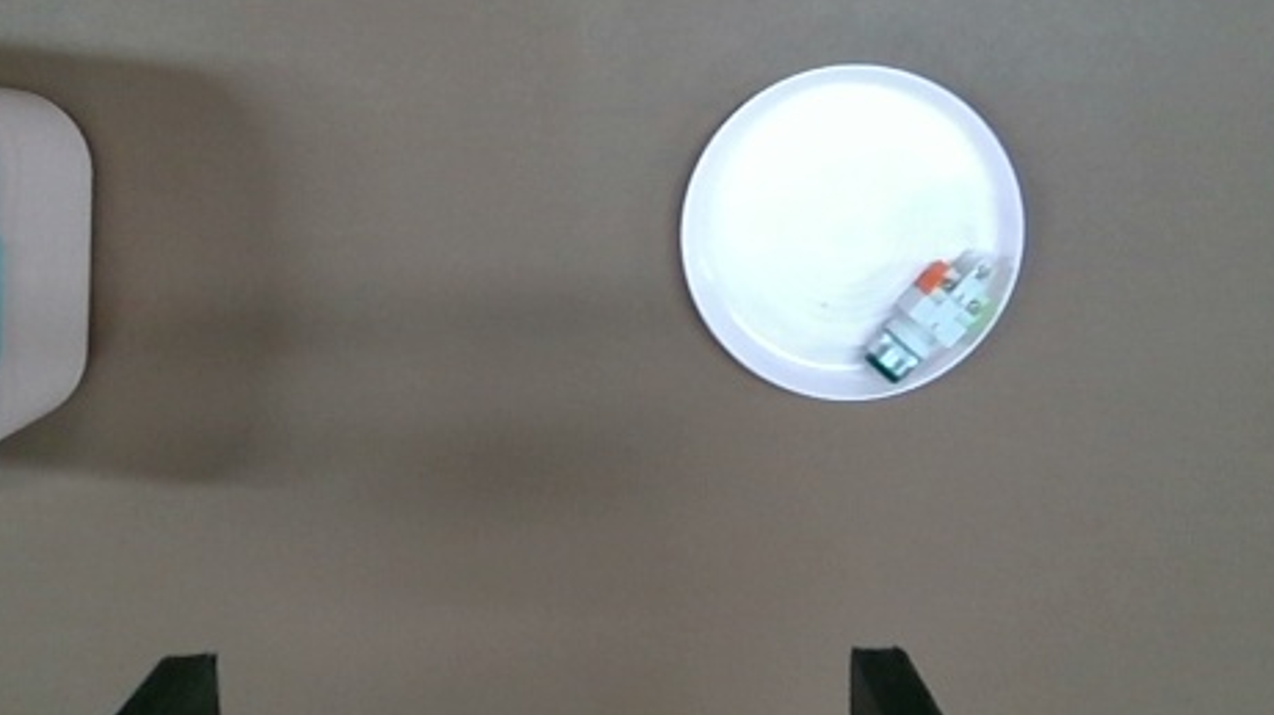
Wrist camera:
In the real world, how wide is the plate seen at (855, 175)?
0.186 m
If I'm looking through this camera, how far away is the plate seen at (855, 175)?
0.596 m
